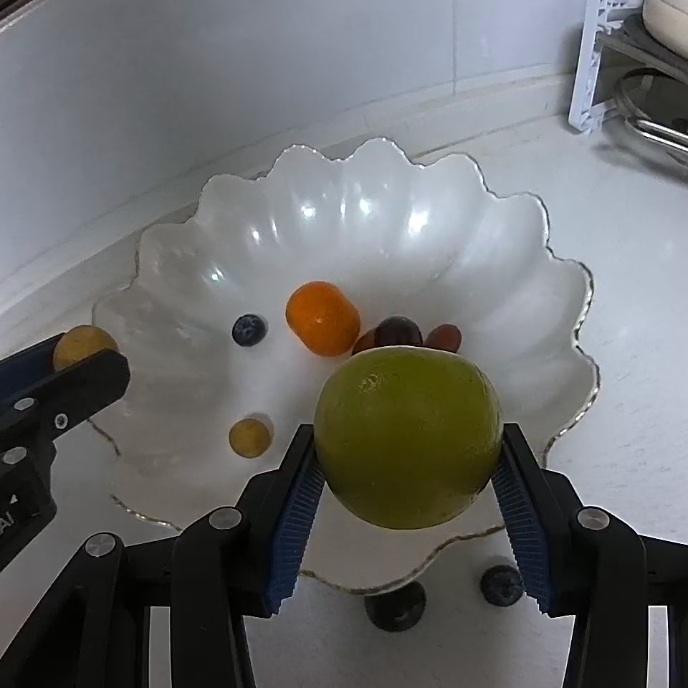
[request] If the small yellow-brown round fruit @ 80,341 and the large green fruit @ 407,422 traded places in a tray, with the small yellow-brown round fruit @ 80,341 moving to where the large green fruit @ 407,422 is, which way in the image would the small yellow-brown round fruit @ 80,341 move, left or right?
[reply] Right
[request] In a horizontally flipped copy of this photo, is the large green fruit @ 407,422 to the right or left of the small yellow-brown round fruit @ 80,341?
[reply] Left
[request] Stretching a string straight from the camera to each, which of the small dark fruit @ 395,331 or the large green fruit @ 407,422 needs less string?
[reply] The large green fruit
[request] At a constant speed, which of the small dark fruit @ 395,331 or the small yellow-brown round fruit @ 80,341 would the camera reach sooner if heading straight for it?
[reply] The small yellow-brown round fruit
